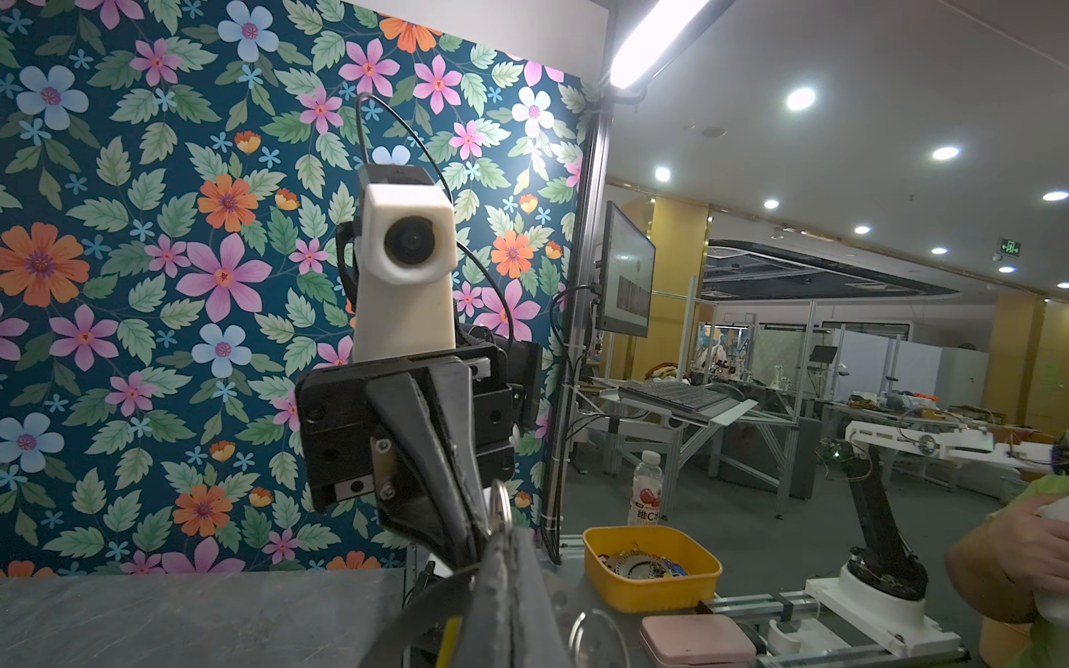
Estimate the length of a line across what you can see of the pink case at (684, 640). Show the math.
Real size ≈ 17.0 cm
Edges: (642, 640), (750, 640)
Size in the image = 750 - 642 = 108 px
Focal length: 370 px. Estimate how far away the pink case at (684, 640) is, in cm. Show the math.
Distance = focal length · real size / size in the image = 370 · 17.0 / 108 = 58.2 cm
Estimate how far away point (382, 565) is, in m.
0.737
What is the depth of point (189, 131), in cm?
61.5
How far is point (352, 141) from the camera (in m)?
0.672
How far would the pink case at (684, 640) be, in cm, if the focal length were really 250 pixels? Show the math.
Distance = focal length · real size / size in the image = 250 · 17.0 / 108 = 39.4 cm
